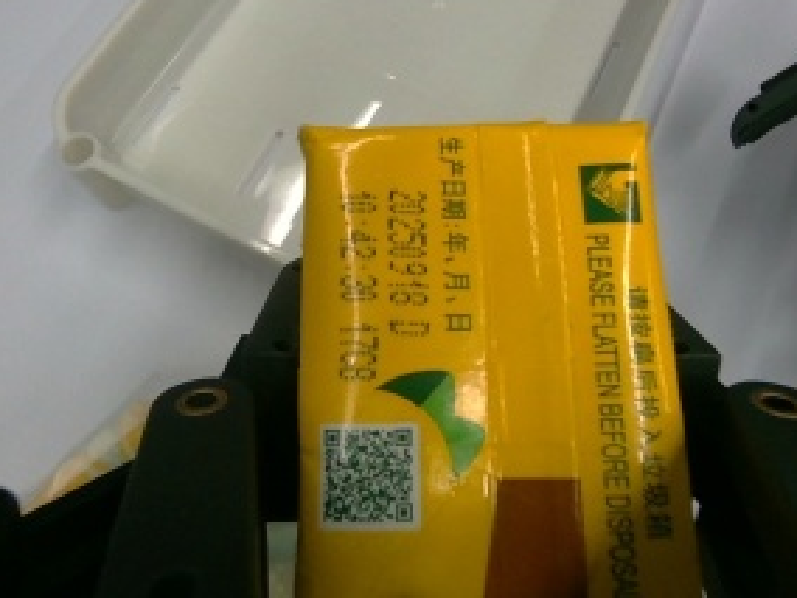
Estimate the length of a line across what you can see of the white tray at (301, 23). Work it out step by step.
Physical size ≈ 26.3 cm
Opposite edges: (63, 92), (660, 92)
Size in the image = 660 - 63 = 597 px
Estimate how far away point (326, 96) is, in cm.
28.9
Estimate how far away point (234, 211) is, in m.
0.265
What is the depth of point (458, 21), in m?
0.304
